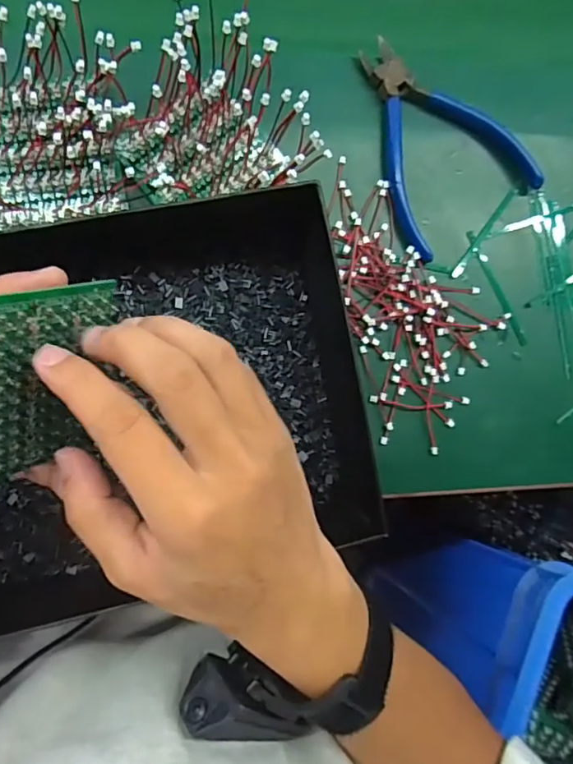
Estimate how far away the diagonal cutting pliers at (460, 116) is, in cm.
36.6
